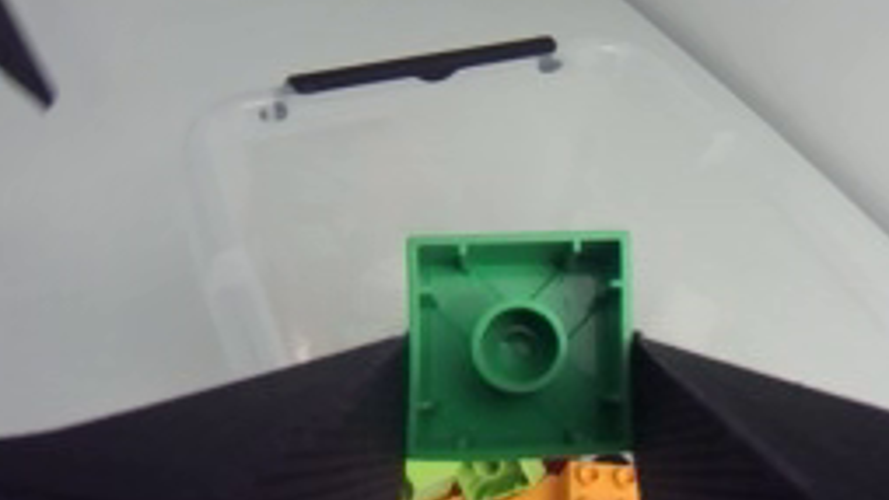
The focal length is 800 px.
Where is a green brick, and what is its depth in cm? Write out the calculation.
Pixel: (519, 298)
Edge pixels: (519, 236), (519, 456)
Apparent size = 456 − 236 = 220 px
Real size ≈ 3.1 cm
Distance = focal length × real size ÷ apparent size = 800 × 3.1 ÷ 220 = 11.3 cm
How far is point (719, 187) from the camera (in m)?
0.29
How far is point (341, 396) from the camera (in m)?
0.07
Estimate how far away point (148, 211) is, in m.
0.43
